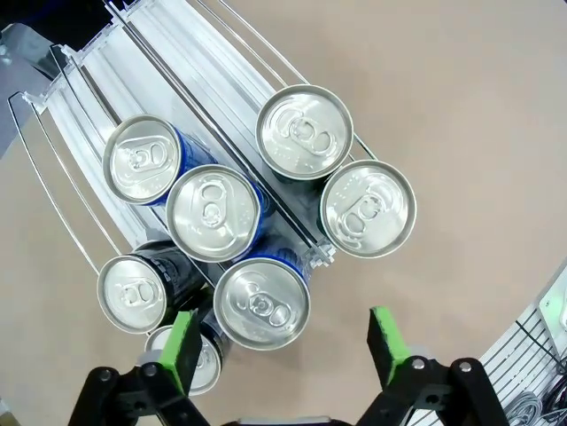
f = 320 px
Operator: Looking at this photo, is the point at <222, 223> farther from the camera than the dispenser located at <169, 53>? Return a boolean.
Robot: false
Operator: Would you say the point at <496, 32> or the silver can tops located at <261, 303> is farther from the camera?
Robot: the point at <496, 32>
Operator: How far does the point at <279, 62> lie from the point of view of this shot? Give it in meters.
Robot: about 0.303 m
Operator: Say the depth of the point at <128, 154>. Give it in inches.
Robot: about 6.6 in
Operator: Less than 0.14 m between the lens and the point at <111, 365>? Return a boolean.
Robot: false
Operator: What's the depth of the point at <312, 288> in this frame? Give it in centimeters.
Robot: about 30.6 cm
